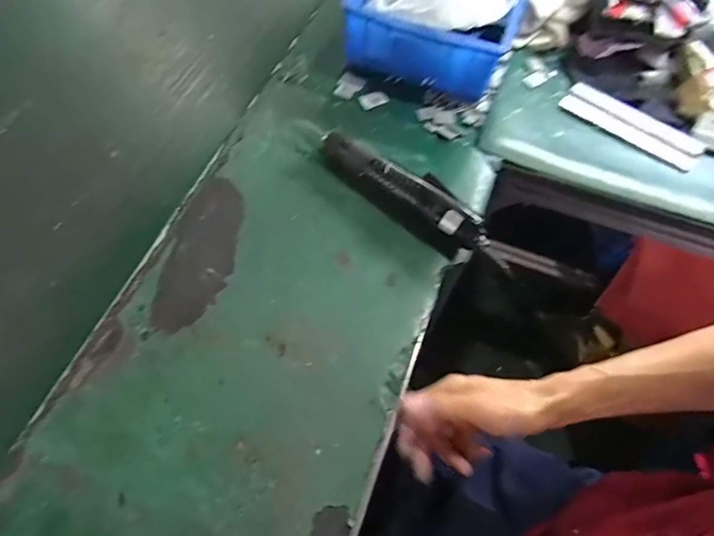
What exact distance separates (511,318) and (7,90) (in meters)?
1.280

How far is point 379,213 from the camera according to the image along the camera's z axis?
50.9 centimetres

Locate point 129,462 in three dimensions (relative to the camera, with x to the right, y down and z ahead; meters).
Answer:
(-0.185, 0.157, 0.379)

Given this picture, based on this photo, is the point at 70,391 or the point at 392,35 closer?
the point at 70,391

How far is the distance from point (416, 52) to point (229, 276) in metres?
0.347

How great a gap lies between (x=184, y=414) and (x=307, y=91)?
402mm

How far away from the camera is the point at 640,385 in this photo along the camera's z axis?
0.401 metres

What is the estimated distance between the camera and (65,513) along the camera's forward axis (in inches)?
14.14

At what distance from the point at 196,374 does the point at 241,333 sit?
5.2 cm

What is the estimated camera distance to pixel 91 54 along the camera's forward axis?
1.071m

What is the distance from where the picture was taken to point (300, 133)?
0.549 m

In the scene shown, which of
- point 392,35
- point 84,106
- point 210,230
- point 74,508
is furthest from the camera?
point 84,106

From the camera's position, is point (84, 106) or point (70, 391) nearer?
point (70, 391)

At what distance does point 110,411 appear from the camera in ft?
1.303

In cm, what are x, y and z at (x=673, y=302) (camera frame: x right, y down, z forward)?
(58.2, 6.3, 88.9)

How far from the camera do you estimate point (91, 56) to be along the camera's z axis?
1073 millimetres

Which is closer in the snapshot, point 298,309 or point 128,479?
point 128,479

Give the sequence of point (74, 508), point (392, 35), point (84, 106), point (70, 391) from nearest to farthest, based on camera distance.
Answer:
point (74, 508)
point (70, 391)
point (392, 35)
point (84, 106)

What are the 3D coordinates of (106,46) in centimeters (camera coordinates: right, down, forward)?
(-58.9, -51.9, 108.1)

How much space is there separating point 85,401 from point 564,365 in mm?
1029

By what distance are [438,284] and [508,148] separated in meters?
0.219

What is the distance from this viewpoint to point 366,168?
0.503 meters

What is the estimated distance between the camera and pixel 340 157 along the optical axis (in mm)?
517
